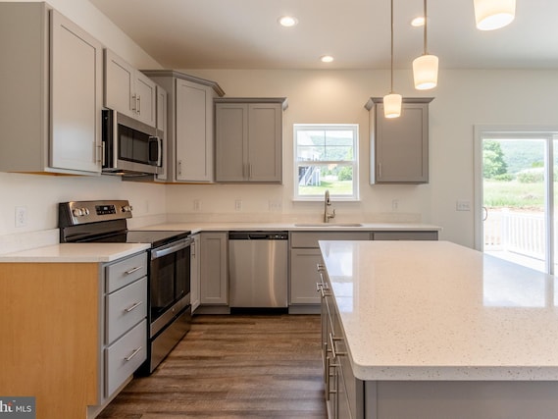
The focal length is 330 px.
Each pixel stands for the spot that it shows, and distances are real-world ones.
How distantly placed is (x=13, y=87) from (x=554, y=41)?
4532 mm

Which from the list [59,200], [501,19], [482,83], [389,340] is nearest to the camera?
[389,340]

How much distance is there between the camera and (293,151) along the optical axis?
3.97 m

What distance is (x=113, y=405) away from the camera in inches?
77.2

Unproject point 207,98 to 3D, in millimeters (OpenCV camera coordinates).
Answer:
(-770, -1193, 3522)

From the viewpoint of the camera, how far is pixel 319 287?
1758mm

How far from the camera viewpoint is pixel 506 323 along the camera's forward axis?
2.73ft

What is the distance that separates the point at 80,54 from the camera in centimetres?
199

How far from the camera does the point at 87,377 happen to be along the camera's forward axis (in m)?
1.73

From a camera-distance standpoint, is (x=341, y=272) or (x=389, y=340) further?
(x=341, y=272)

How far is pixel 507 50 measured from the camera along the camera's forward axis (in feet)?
11.2

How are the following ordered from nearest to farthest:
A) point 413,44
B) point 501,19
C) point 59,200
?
point 501,19 → point 59,200 → point 413,44

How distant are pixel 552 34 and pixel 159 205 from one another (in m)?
4.37

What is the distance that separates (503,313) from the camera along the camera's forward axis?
35.4 inches

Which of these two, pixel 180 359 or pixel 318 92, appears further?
pixel 318 92

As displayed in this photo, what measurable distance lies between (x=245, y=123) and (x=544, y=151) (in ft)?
11.9

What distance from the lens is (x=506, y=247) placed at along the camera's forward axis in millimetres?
4017

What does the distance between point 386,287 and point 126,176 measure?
2.48 meters

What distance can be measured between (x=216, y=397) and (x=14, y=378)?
42.6 inches

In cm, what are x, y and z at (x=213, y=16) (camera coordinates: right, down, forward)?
(-56, -165, 280)

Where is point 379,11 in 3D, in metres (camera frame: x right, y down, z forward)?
(0.83, -1.64, 2.70)

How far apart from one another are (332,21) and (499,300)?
2691 mm

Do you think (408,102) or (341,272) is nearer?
(341,272)
